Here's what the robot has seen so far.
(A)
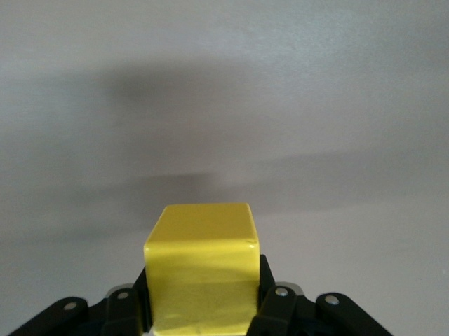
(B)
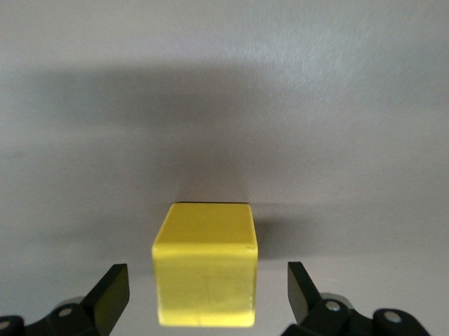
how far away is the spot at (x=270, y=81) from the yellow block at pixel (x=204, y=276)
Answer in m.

0.106

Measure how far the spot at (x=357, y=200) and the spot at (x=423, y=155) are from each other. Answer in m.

0.045

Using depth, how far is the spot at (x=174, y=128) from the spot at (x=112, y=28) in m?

0.060

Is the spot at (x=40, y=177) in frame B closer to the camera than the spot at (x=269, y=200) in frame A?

Yep

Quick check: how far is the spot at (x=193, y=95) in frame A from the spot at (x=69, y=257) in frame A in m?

0.195

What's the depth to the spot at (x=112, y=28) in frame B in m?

0.140

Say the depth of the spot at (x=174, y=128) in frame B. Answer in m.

0.155

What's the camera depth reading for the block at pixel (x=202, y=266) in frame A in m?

0.116

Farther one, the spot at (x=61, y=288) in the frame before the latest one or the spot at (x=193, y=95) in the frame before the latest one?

spot at (x=61, y=288) in the frame before the latest one

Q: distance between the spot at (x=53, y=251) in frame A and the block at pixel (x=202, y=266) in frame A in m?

0.210

